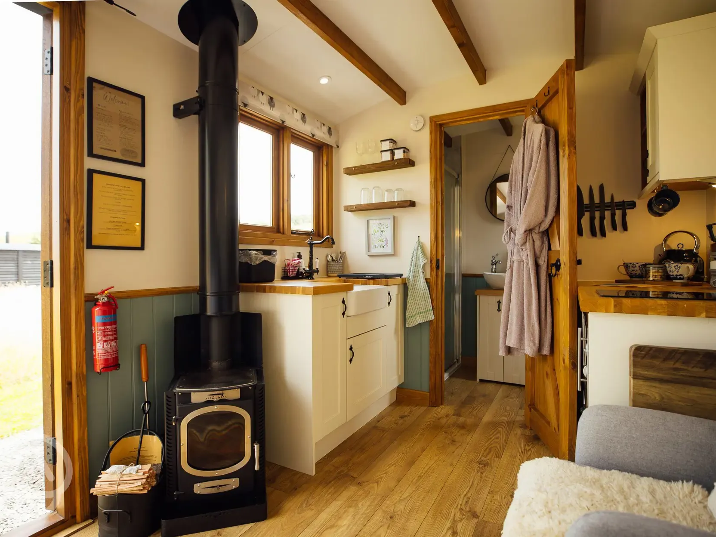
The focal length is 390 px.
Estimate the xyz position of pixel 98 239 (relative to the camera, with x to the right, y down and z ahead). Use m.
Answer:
(-1.15, -0.13, 1.76)

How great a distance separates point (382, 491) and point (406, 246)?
1.76 metres

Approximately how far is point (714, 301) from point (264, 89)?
2.57 metres

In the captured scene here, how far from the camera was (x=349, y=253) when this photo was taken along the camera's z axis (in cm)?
334

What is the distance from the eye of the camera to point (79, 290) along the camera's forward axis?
1655 millimetres

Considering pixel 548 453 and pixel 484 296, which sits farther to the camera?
pixel 484 296

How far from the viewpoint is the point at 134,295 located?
1.88 meters

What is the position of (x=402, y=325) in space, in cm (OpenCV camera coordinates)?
(34, 44, 303)

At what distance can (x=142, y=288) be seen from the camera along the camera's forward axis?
1927 millimetres

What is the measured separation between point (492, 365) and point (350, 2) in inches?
118

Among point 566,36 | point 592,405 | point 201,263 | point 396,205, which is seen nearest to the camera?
point 592,405

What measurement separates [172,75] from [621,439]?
2.47 meters

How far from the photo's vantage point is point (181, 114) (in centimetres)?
203

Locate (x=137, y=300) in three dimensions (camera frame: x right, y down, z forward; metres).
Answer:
(-1.05, 0.15, 1.89)

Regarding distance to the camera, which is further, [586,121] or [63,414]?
[586,121]

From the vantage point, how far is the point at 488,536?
1.55 meters

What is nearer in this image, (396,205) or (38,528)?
(38,528)

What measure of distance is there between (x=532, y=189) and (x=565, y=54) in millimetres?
1119

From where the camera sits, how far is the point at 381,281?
281cm

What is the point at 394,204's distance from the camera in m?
3.02

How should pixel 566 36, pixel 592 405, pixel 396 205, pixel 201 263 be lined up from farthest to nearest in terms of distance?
pixel 396 205
pixel 566 36
pixel 201 263
pixel 592 405

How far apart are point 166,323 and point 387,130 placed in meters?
2.18

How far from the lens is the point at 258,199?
2750 mm
